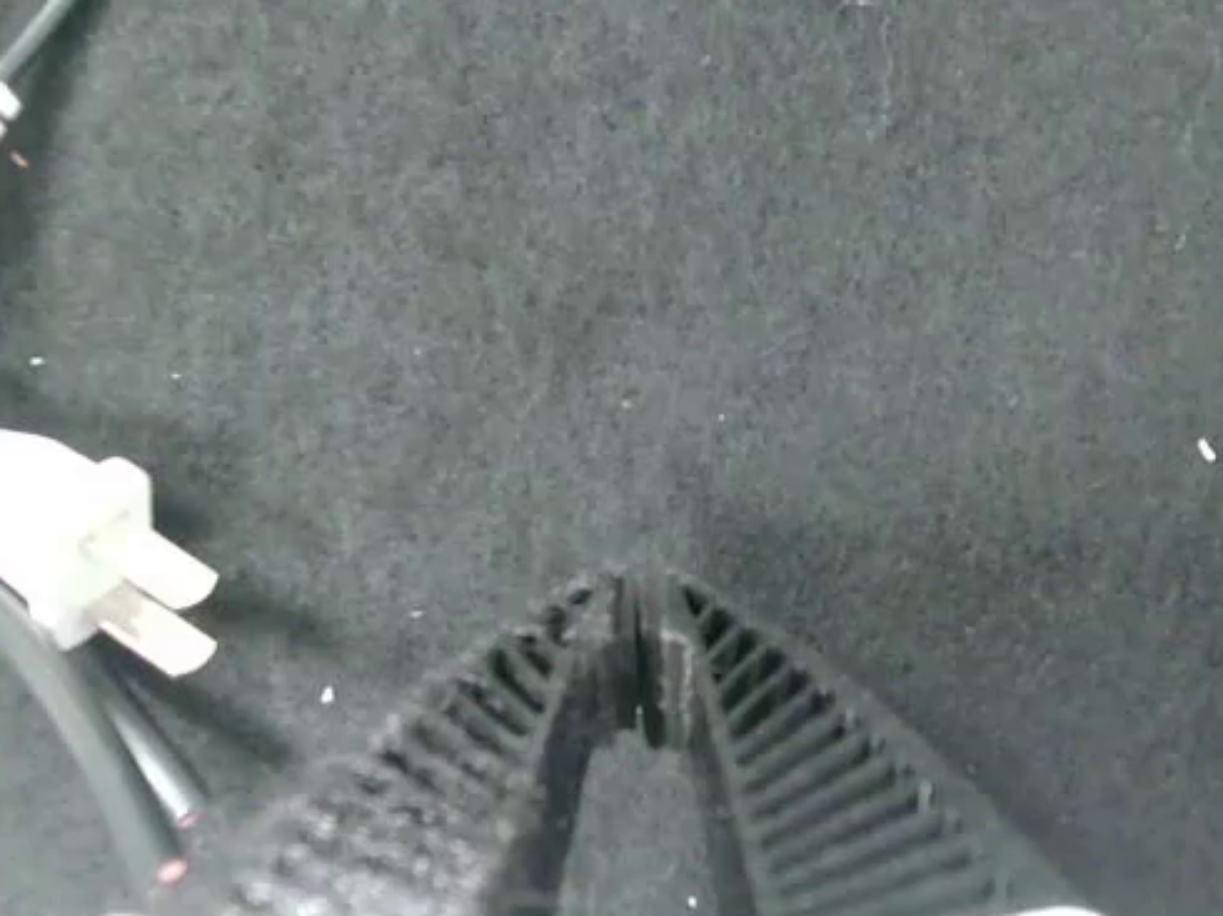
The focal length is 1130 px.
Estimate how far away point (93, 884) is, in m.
0.139
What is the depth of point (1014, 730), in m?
0.128
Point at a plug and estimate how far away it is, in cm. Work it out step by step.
Pixel: (58, 522)
Edges: (4, 581), (131, 465)
Size in the image = √((131 − 4)² + (581 − 465)²) = 172 px
Physical size ≈ 2.1 cm
Distance from the camera = focal length × physical size / size in the image = 1130 × 2.1 / 172 = 13.8 cm
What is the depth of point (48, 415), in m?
0.140
